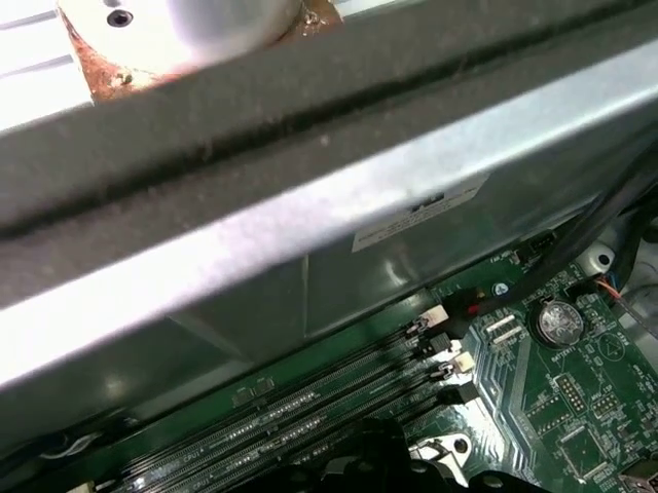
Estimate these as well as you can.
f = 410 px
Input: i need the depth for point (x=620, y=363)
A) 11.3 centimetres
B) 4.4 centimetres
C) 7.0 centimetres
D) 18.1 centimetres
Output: D
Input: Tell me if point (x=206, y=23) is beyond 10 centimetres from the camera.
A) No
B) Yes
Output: B
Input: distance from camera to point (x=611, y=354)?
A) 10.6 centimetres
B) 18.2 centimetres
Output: B
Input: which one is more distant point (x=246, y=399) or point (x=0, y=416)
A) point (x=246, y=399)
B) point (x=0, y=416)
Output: A
